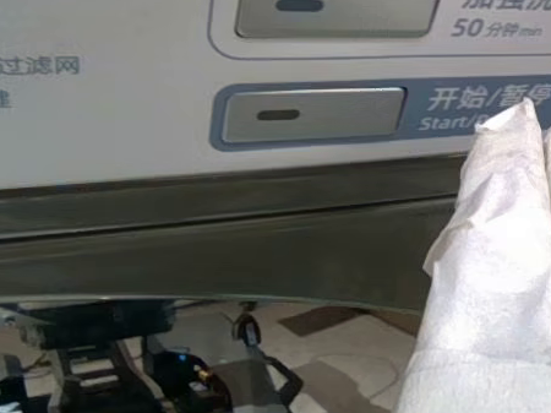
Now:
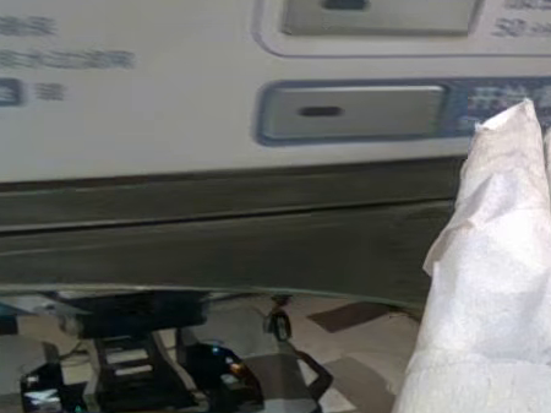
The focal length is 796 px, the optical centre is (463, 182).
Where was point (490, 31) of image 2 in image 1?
[448, 31]
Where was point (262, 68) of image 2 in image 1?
[218, 71]
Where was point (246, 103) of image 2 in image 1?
[204, 107]
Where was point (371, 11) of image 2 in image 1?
[327, 12]
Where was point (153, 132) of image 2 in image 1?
[106, 139]
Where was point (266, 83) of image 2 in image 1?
[223, 87]
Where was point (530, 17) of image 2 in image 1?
[489, 17]
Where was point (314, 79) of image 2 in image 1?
[270, 81]
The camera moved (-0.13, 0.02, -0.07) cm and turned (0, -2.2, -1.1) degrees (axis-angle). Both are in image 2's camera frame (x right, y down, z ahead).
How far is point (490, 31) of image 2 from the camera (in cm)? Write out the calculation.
In image 1: (448, 31)
Lens distortion: small
With the camera's turn undone = (448, 31) rotated by (0, 2.2, 1.1) degrees = (481, 31)
Shift in x = 481 - 490 = -9 px, too small to triangulate
Depth by eye ~ 12.1 cm
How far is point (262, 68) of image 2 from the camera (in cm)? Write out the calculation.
In image 1: (218, 71)
Lens distortion: small
With the camera's turn undone = (218, 71) rotated by (0, 2.2, 1.1) degrees = (253, 68)
Shift in x = 253 - 262 = -9 px, too small to triangulate
Depth by eye ~ 11.1 cm
